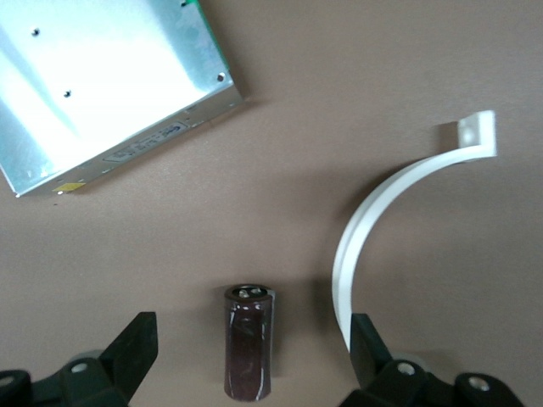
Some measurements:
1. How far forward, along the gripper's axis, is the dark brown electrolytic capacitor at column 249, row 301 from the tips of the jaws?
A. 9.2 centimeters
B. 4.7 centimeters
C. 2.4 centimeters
C
